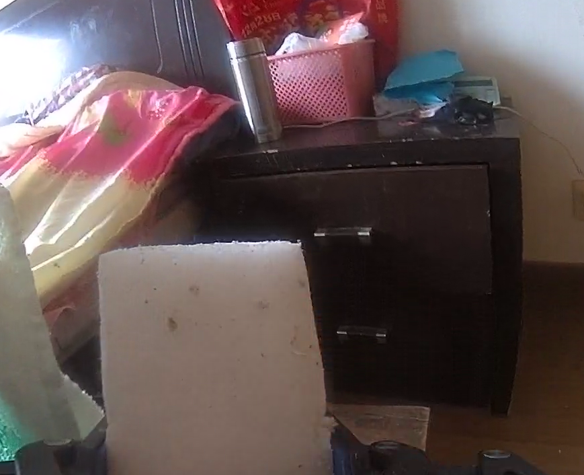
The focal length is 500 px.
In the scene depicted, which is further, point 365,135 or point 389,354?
point 389,354

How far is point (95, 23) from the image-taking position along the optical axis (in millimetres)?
1138

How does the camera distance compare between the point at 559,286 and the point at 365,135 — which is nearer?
the point at 365,135

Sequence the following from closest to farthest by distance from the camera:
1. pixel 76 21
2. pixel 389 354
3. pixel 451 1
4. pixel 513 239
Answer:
1. pixel 513 239
2. pixel 389 354
3. pixel 451 1
4. pixel 76 21

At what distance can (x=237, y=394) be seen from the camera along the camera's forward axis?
0.096m

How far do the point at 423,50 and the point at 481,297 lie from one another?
548 mm

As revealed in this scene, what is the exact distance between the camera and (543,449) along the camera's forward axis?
71.2 cm

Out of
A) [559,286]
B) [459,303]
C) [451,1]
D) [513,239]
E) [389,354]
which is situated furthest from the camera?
[559,286]

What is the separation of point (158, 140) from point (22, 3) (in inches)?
35.64

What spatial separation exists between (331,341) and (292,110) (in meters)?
0.436

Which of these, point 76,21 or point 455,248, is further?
point 76,21

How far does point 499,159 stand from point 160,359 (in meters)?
0.642

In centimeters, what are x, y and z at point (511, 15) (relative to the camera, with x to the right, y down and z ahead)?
(46.1, -46.3, 89.1)

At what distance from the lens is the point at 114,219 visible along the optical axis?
0.699m

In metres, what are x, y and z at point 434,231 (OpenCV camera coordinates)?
(0.208, -0.013, 0.714)

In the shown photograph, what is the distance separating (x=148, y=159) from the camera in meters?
0.791

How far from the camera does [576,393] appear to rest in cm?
80.7

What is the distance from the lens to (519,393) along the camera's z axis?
2.779ft

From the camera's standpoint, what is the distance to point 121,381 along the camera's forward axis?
0.095 meters

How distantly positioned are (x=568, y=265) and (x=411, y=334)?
1.653ft

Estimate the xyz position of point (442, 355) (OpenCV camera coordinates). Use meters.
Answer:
(0.258, 0.191, 0.805)

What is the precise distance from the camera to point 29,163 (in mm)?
810

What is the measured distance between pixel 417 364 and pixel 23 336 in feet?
2.566
